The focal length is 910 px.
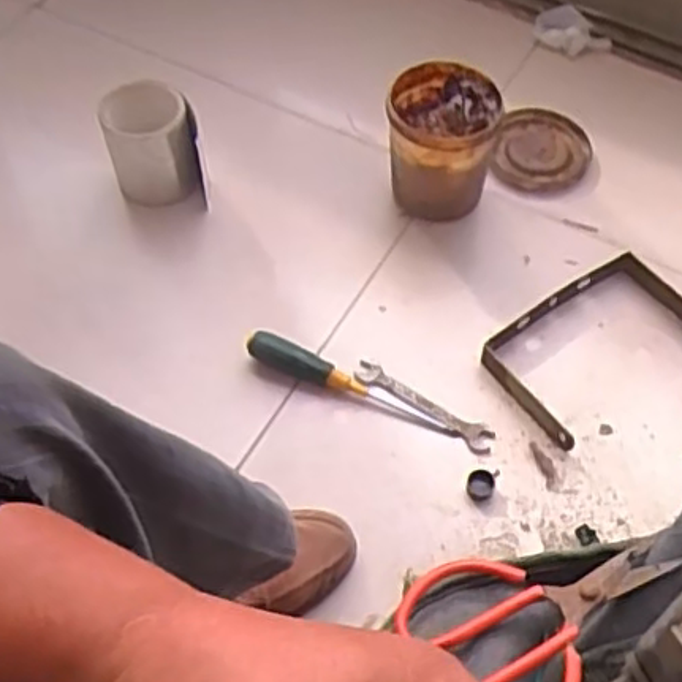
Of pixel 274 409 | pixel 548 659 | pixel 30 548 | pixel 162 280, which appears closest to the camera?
pixel 30 548

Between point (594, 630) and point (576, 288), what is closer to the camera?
point (594, 630)

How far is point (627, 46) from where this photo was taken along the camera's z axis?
115.0 cm

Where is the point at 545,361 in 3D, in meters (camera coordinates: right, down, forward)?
(0.211, 0.021, 0.923)

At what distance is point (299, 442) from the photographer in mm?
892

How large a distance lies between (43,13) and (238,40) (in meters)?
0.32

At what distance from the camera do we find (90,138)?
4.040ft

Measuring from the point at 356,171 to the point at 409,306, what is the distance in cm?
22.7

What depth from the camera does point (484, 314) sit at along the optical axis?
0.94 meters

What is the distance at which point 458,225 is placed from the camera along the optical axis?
103.1 centimetres

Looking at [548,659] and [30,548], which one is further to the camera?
[548,659]

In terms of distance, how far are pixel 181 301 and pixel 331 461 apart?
0.25m

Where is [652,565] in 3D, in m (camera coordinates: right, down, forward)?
(0.172, 0.124, 0.480)

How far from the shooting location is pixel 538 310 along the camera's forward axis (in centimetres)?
95.8

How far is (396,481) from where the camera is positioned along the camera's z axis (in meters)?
0.86

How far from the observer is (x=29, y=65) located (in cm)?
128.2

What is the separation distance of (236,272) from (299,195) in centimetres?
18.4

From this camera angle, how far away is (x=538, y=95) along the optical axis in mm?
1138

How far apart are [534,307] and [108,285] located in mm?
463

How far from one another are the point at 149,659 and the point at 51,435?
0.548ft

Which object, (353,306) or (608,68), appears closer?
(353,306)

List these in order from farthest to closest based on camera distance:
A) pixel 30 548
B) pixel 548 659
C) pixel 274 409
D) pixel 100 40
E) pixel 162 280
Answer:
pixel 100 40, pixel 162 280, pixel 274 409, pixel 548 659, pixel 30 548

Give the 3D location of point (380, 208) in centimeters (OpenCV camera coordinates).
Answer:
(4.9, -15.8, 110.4)
